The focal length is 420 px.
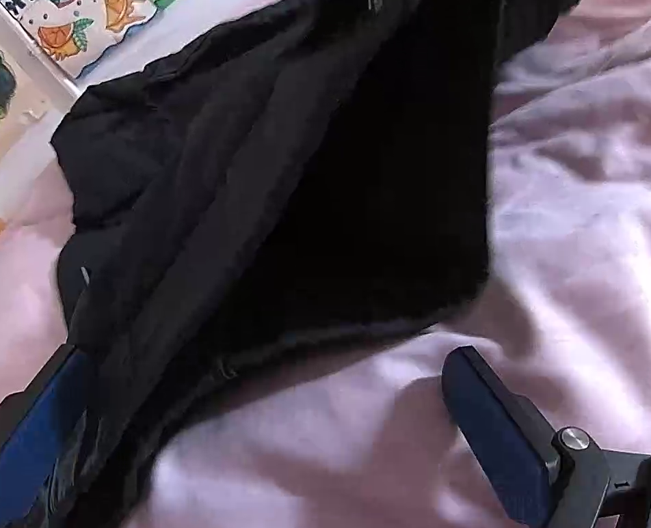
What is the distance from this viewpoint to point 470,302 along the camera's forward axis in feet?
0.399

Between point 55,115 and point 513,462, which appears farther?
point 55,115

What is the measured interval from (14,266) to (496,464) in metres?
0.470

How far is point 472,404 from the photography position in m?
0.097

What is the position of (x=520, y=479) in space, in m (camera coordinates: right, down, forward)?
(0.042, 0.045, 0.073)

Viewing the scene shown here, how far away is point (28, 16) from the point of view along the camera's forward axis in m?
0.480

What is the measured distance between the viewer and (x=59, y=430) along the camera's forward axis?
0.269 ft

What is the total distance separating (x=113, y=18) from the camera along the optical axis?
55.2 cm

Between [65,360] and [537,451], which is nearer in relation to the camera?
[537,451]

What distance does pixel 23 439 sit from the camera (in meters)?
0.064

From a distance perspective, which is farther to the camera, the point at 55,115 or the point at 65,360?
the point at 55,115

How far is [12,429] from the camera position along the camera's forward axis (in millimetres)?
61

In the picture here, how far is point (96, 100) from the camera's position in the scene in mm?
450

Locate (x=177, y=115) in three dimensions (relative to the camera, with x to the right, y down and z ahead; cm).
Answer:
(-13.8, -14.0, 36.3)

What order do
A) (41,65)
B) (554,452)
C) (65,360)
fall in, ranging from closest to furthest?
(554,452), (65,360), (41,65)

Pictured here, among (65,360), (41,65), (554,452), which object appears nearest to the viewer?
(554,452)

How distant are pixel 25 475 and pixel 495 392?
10.4cm

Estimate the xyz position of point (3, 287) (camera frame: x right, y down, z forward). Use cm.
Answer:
(-32.4, 3.1, 33.8)

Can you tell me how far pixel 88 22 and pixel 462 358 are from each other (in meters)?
0.740

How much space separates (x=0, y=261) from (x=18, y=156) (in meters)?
0.342

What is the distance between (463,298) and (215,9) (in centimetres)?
71.9

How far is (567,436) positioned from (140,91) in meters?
0.476

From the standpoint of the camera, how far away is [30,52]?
51.8cm
